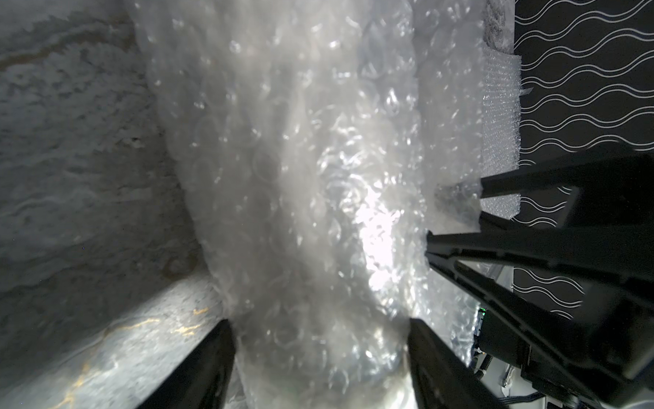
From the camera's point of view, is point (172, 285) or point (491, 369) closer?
point (172, 285)

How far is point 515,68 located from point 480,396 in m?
0.598

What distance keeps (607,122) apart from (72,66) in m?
0.722

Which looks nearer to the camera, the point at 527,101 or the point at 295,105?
the point at 295,105

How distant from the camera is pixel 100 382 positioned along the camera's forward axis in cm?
9.6

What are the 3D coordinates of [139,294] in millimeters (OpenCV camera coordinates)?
(-78, 35, 102)

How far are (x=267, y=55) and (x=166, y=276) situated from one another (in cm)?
9.7

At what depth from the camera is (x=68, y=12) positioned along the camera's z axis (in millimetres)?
80

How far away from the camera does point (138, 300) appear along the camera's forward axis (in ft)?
0.333

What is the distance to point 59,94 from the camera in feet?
0.266

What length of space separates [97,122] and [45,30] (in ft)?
0.092

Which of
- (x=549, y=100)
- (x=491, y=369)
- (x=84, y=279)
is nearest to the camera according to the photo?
(x=84, y=279)

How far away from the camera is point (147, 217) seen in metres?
0.101

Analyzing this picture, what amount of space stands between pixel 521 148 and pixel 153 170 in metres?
0.697

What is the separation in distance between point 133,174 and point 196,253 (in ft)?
0.134

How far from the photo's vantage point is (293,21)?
6.0cm

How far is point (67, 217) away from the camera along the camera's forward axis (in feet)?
0.280

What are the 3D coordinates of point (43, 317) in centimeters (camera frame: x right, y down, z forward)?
(-9.8, 3.6, 8.4)

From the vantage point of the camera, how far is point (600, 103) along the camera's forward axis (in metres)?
0.456

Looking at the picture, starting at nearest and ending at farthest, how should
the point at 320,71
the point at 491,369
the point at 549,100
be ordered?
1. the point at 320,71
2. the point at 491,369
3. the point at 549,100

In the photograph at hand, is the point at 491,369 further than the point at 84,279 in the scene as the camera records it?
Yes

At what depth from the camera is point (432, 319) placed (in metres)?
0.165

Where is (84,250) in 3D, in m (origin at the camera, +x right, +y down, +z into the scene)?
(-0.089, 0.016, 0.089)
